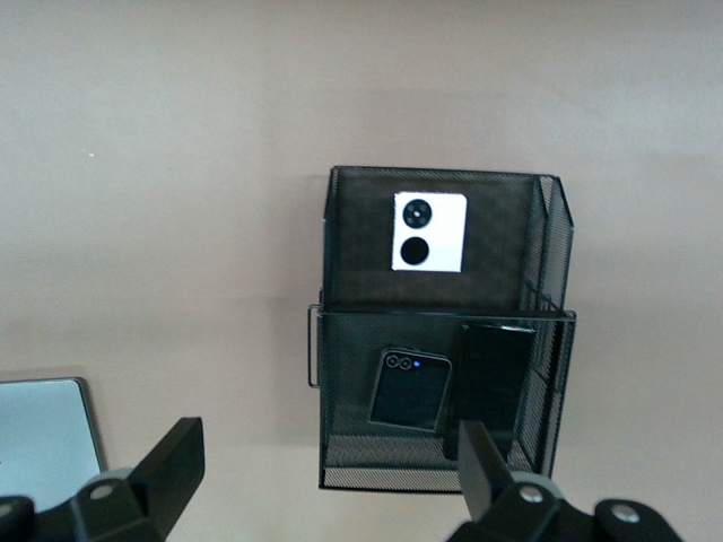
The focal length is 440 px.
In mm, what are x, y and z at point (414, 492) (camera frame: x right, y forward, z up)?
(53, 463, -234)

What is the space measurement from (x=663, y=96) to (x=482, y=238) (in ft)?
0.870

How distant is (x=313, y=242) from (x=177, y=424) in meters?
0.420

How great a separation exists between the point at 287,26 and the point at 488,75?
0.238m

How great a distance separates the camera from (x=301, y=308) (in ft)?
1.881

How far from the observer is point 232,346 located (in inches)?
23.06

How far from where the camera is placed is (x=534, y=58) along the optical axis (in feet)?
1.642

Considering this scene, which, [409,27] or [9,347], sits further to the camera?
[9,347]

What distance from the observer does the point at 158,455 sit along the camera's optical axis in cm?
12.3

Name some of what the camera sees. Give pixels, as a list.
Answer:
- organizer (440, 311)

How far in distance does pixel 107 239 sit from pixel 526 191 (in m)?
0.529

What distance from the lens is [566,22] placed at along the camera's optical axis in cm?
49.2

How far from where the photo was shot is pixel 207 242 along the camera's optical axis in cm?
55.3

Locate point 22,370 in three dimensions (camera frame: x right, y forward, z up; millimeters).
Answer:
(-471, 596, -135)

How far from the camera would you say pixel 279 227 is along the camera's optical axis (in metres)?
0.548

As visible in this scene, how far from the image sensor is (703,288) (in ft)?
1.850

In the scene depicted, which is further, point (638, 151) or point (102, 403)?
point (102, 403)
